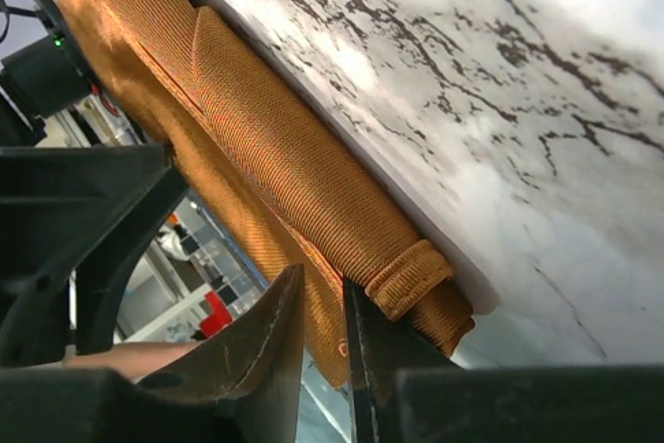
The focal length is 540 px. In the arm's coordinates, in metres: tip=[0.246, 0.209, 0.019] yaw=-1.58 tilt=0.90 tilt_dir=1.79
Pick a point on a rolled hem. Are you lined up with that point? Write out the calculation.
Rolled hem: pixel (275, 149)
Where the gripper would land if lowered vertically: (351, 256)
Offset right in the image ≈ -0.009 m
Offset up in the image ≈ 0.052 m
Image right, in the arm's axes = (cos(yaw), sin(yaw)) = (cos(-1.58), sin(-1.58)) = (-0.009, -1.000)
Image up, in the arm's axes = (-sin(yaw), cos(yaw)) = (1.000, -0.009)
Move = offset right · image right + offset up · image up = -0.009 · (-0.009, -1.000) + 0.052 · (1.000, -0.009) = (0.052, 0.009) m
Goal = tip + move = (0.246, 0.209) + (0.052, 0.009) = (0.298, 0.218) m
Length of the move = √(0.052² + 0.009²) = 0.053 m
Lined up (within 0.02 m)? 0.053 ≥ 0.02, so no
